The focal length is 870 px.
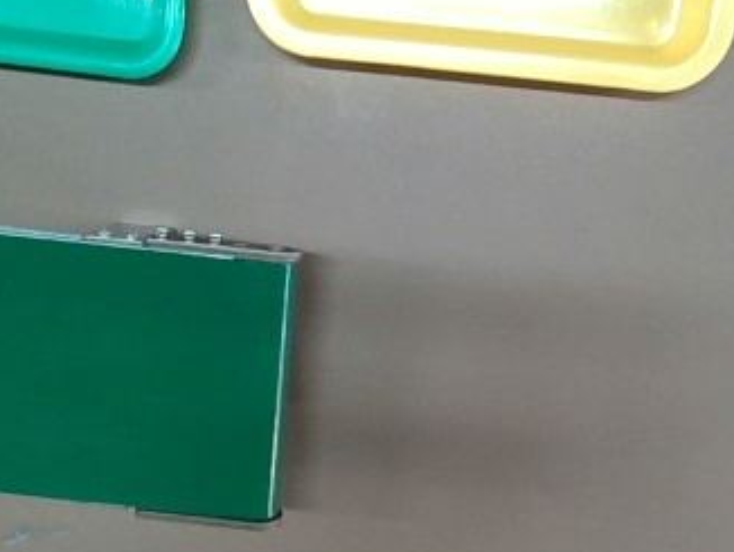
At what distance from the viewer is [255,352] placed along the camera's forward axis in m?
0.477

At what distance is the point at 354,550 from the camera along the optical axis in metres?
0.562

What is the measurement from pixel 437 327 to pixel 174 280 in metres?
0.162

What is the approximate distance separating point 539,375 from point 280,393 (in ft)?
0.534

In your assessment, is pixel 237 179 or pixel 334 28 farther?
pixel 237 179

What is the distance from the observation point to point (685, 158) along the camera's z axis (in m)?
0.507

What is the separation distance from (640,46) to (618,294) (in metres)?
0.143

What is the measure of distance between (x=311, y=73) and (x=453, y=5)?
8.9cm

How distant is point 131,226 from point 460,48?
22.1 cm

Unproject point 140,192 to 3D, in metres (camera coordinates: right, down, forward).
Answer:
(-0.135, -0.049, 0.532)

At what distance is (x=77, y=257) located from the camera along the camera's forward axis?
472 millimetres

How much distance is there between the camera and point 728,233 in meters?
0.512

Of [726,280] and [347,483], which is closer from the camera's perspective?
[726,280]

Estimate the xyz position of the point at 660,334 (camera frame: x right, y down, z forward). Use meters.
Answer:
(0.180, 0.036, 0.525)

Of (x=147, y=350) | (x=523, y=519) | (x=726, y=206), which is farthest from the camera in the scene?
(x=523, y=519)

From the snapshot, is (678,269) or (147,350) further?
(678,269)

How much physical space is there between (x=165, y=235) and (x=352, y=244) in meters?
0.110

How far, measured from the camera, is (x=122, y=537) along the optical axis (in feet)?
1.874

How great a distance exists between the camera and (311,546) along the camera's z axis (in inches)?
22.17

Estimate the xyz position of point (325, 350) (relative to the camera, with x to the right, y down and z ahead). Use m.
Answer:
(-0.025, 0.047, 0.541)

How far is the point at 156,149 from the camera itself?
1.731ft

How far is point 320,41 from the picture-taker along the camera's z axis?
48.8 cm

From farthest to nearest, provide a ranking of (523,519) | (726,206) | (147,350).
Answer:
(523,519), (726,206), (147,350)
